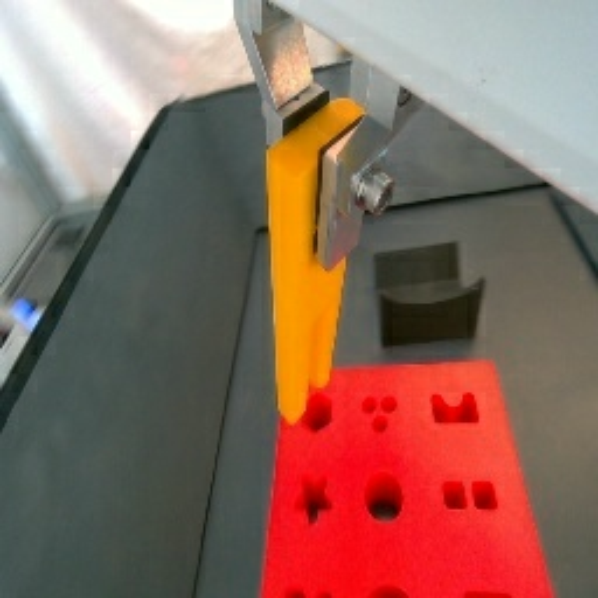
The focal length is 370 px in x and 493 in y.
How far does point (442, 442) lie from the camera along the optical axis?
1.162ft

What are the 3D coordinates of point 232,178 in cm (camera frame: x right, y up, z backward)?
(-11.2, 17.2, -68.5)

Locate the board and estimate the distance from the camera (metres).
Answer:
(409, 494), 0.334 metres

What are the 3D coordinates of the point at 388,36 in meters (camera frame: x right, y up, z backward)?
(0.020, 0.042, -0.076)

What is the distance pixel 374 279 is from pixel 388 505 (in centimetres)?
25.1

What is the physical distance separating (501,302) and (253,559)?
1.300ft

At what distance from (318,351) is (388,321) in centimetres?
27.2

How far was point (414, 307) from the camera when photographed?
44.6cm

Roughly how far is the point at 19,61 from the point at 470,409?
1099 mm

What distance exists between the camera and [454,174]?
0.618 meters

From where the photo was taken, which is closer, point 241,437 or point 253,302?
point 241,437

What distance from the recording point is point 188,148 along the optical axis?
0.638 metres

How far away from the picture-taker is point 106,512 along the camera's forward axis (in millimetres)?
346

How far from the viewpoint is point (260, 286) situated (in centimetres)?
60.6

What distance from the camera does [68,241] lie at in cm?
95.8

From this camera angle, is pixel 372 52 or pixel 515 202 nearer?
pixel 372 52

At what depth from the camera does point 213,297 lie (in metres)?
0.543

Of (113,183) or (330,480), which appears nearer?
(330,480)
